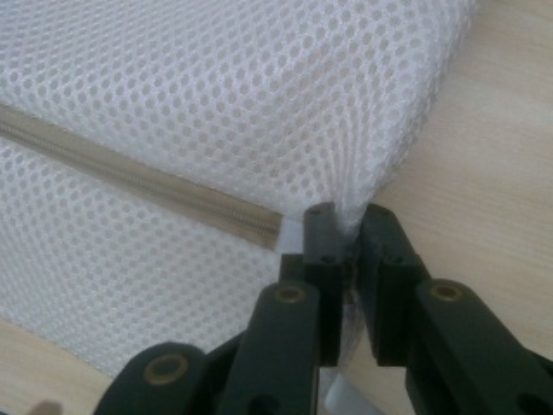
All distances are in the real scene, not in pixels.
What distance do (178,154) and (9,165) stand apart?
0.068 meters

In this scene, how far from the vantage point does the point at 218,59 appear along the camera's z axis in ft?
0.392

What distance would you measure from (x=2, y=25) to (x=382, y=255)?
162 millimetres

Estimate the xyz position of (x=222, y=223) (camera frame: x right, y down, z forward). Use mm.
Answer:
(-21, 6, 149)

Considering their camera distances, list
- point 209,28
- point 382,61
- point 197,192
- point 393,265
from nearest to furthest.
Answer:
1. point 393,265
2. point 382,61
3. point 209,28
4. point 197,192

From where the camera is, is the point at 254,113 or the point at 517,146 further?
the point at 517,146

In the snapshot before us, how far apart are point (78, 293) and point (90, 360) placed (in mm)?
30

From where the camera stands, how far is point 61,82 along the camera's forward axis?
5.20 inches

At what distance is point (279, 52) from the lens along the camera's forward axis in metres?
0.114

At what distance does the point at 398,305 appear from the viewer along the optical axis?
0.076m

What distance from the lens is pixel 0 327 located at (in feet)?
0.633

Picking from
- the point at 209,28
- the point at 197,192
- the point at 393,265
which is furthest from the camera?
the point at 197,192

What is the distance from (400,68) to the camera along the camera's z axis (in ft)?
0.335

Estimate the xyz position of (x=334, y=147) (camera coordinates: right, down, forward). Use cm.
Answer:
(1.8, -1.8, 11.2)

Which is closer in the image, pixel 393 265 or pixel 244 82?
pixel 393 265

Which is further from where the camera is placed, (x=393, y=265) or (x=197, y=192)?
(x=197, y=192)

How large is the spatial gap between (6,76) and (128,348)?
106mm

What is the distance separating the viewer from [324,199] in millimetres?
118

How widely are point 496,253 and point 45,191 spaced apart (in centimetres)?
17.6

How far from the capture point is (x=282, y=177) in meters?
0.121

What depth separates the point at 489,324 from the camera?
0.059 metres

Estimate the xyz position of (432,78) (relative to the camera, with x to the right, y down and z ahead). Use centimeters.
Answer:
(4.6, -3.8, 10.6)

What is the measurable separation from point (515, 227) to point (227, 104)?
0.400 feet
